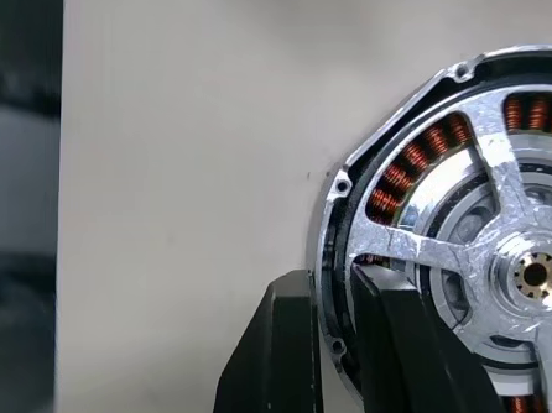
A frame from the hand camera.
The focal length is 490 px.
Operator: In this picture, how far from the camera is pixel (78, 3) in cm?
Robot: 11.5
Operator: In this picture, how far from the camera is pixel (532, 238) in cm?
Robot: 10.2
Operator: In this picture, how far from the camera is pixel (520, 320) in cm?
Robot: 10.2
Operator: In this picture, how far from the camera is pixel (255, 176) in cm?
Robot: 12.0
